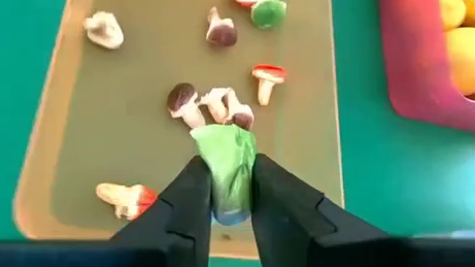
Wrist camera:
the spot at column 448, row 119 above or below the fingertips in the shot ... above
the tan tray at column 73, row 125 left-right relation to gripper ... left
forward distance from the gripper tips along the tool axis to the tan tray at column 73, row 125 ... 4.9 inches
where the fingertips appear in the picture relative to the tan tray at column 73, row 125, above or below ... below
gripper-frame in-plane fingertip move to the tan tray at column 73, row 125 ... 3.7 inches to the left, 1.2 inches down
